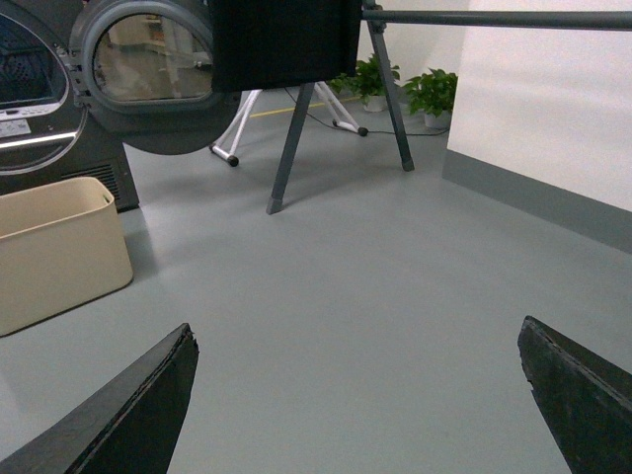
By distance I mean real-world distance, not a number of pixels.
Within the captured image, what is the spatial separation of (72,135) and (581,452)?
1.388 meters

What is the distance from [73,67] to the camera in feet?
3.416

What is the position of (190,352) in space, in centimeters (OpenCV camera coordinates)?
(-3.1, 2.7, 9.6)

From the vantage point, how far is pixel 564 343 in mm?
84

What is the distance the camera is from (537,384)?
0.296 ft

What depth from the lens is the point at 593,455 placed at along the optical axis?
0.251ft

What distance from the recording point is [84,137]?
46.19 inches

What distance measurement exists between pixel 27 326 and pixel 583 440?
1123mm

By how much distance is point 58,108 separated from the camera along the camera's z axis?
3.681 feet

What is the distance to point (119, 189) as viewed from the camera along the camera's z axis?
1.307m

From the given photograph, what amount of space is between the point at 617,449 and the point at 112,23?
1249 mm

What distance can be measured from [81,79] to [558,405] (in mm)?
1279

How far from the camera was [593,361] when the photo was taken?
0.078 meters

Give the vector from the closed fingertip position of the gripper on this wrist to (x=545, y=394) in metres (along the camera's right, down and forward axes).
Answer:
(0.045, 0.012, -0.011)

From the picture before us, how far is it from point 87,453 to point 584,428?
91 mm

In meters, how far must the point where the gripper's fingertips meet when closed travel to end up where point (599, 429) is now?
0.055

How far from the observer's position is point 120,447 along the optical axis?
6.7 cm

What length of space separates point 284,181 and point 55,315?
0.748 metres

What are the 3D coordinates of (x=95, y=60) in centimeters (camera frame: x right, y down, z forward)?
(-60.0, -49.2, 105.7)

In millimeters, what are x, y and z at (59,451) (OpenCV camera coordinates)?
(-40, 33, 61)
